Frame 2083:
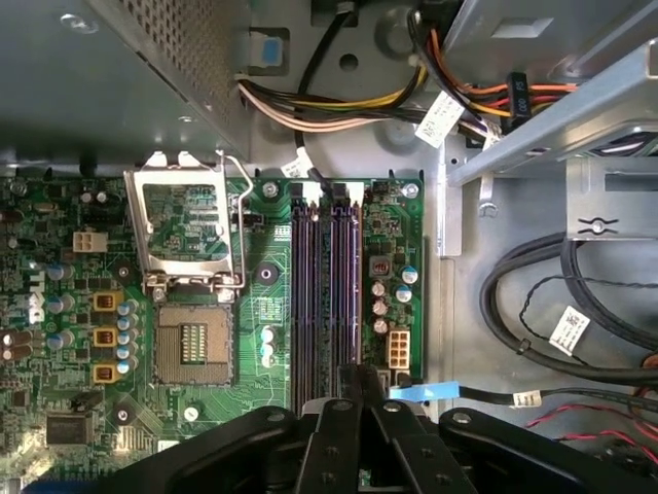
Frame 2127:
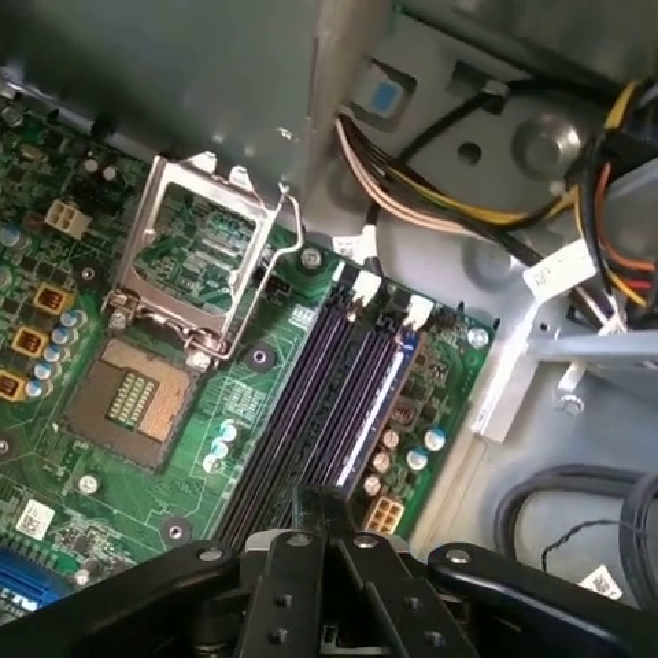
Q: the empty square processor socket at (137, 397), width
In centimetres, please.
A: Approx. 4.1 cm
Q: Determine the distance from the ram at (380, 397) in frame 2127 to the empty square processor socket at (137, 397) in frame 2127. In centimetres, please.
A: Approx. 9.3 cm
